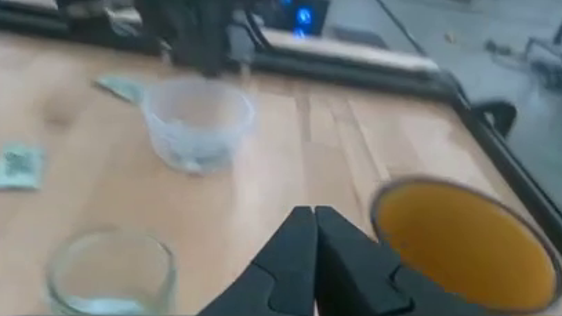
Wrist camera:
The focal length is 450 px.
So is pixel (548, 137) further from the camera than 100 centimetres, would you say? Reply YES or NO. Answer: YES
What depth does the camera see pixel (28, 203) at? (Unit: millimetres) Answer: about 335 millimetres
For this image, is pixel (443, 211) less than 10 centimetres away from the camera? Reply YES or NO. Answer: NO
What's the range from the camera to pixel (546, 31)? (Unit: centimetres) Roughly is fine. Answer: about 398 centimetres
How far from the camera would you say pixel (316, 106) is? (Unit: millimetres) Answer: about 569 millimetres
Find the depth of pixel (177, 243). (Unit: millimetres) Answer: about 334 millimetres
